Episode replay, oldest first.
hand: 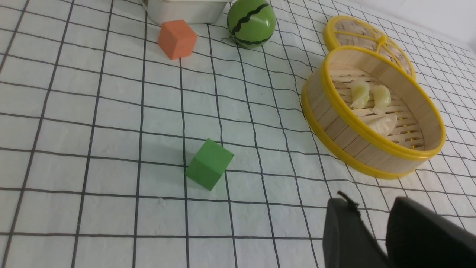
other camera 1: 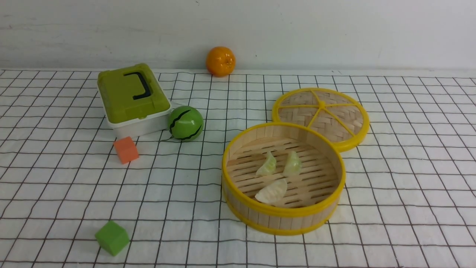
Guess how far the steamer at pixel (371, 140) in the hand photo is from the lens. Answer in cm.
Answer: 44.5 cm.
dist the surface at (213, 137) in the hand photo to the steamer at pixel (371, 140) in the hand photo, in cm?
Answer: 20.8 cm.
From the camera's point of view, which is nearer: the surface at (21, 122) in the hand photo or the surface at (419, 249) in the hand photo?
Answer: The surface at (419, 249) in the hand photo.
